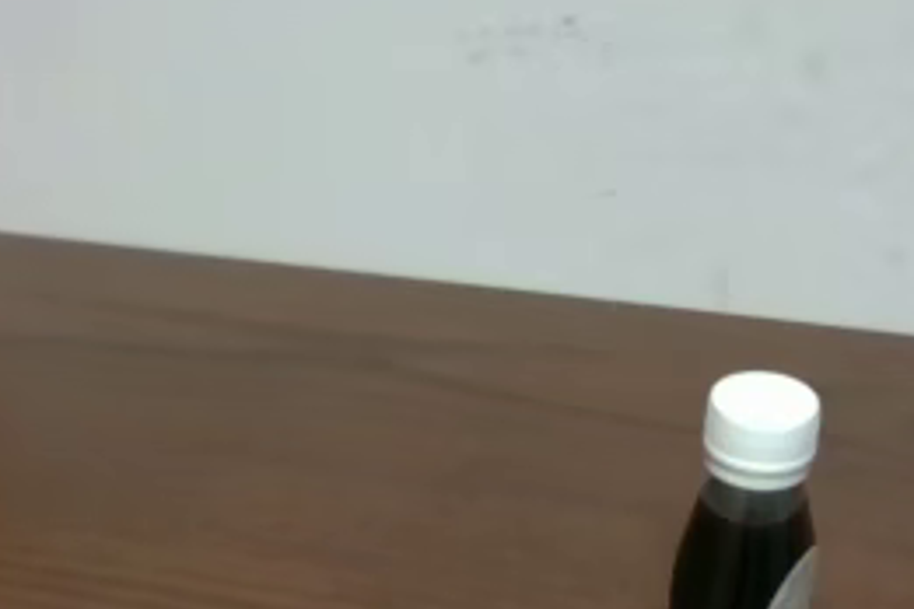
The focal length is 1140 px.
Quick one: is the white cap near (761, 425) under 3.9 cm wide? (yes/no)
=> yes
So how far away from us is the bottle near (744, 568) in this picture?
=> about 31.0 cm
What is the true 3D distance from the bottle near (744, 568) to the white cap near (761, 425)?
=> about 4.2 cm
